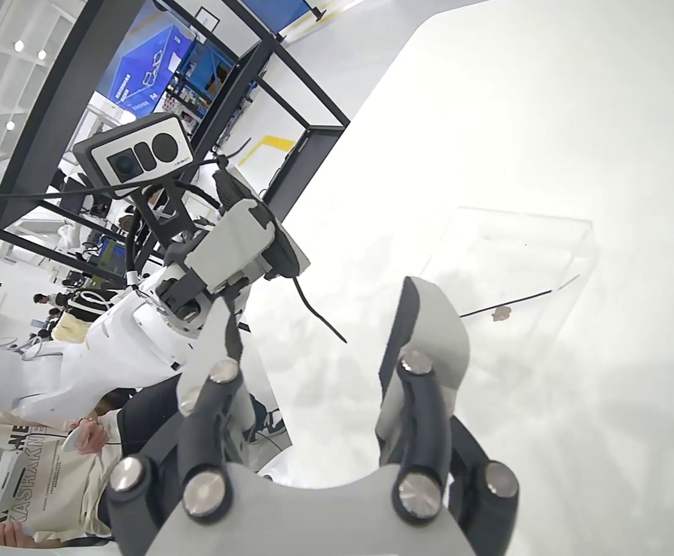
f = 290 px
how far away is the spot at (269, 155) from the camera in this shot
No need to be exact. Spell it out.
two thousand five hundred thirty-eight millimetres

From the camera, how far is the spot at (444, 175)? No need to be exact. Spell it out.
three hundred twenty-seven millimetres

Is the spot at (152, 214) nearer to the point the photo was taken from than the spot at (70, 0)? Write 1 for yes and 0 for no.
1

Along the optical axis, what's the offset from the spot at (528, 92) to the spot at (109, 60)? No need to be exact. Spell it out.
four hundred thirty-one millimetres

Camera distance of the spot at (484, 431)? No need to be exact. Spell it out.
two hundred six millimetres

